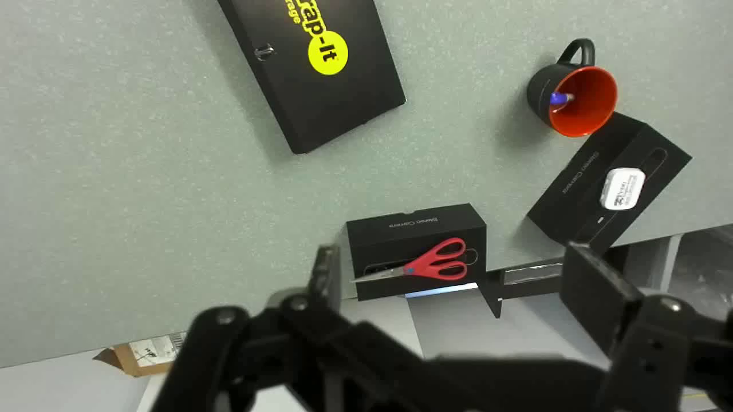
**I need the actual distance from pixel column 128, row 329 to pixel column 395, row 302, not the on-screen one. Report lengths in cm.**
roughly 49.8 cm

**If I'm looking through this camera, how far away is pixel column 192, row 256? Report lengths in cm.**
It's roughly 66.6 cm from the lens.

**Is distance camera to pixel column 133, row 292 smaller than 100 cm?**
Yes

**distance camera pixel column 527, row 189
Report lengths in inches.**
I'd estimate 26.6 in.

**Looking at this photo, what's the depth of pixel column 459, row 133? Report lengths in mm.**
620 mm, roughly.

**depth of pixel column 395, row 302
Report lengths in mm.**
Approximately 889 mm.

